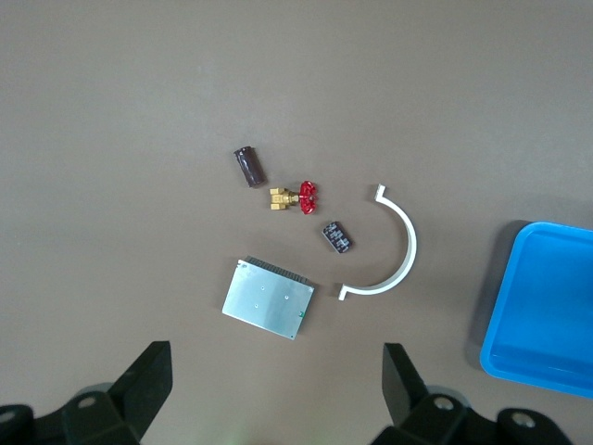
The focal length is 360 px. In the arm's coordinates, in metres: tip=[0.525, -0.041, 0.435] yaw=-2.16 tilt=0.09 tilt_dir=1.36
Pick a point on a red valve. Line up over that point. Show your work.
Red valve: pixel (308, 197)
Going straight down, the gripper lands at: (315, 231)
Offset right in the image ~ -0.009 m
Offset up in the image ~ 0.059 m
Image right, in the arm's axes = (cos(yaw), sin(yaw)) = (cos(-2.16), sin(-2.16)) = (-0.556, -0.831)
Image up, in the arm's axes = (-sin(yaw), cos(yaw)) = (0.831, -0.556)
Move = offset right * image right + offset up * image up = -0.009 * (-0.556, -0.831) + 0.059 * (0.831, -0.556) = (0.054, -0.025) m
Target = tip + move = (0.525, -0.041) + (0.054, -0.025) = (0.579, -0.066) m
Length of the move = sqrt(0.054**2 + (-0.025)**2) = 0.060 m
Already lined up (within 0.02 m)? 0.060 >= 0.02, so no
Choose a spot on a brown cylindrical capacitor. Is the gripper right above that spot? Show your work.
Brown cylindrical capacitor: pixel (250, 164)
Going straight down, the gripper lands at: (315, 231)
Offset right in the image ~ -0.101 m
Offset up in the image ~ 0.111 m
Image right, in the arm's axes = (cos(yaw), sin(yaw)) = (cos(-2.16), sin(-2.16)) = (-0.556, -0.831)
Image up, in the arm's axes = (-sin(yaw), cos(yaw)) = (0.831, -0.556)
Move = offset right * image right + offset up * image up = -0.101 * (-0.556, -0.831) + 0.111 * (0.831, -0.556) = (0.148, 0.022) m
Target = tip + move = (0.525, -0.041) + (0.148, 0.022) = (0.673, -0.019) m
Length of the move = sqrt(0.148**2 + 0.022**2) = 0.150 m
Lined up (within 0.02 m)? 0.150 >= 0.02, so no
